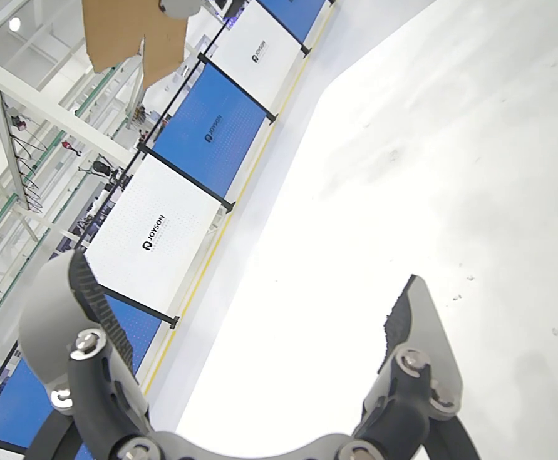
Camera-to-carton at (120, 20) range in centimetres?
30.5 cm

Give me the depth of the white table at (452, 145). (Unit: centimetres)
38.9 cm

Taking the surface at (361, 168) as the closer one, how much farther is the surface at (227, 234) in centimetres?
251.1 cm

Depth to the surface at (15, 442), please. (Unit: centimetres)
181.2 cm

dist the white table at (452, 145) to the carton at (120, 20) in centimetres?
39.5 cm

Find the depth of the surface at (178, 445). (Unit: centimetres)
5.6 cm

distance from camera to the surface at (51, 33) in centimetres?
433.1 cm

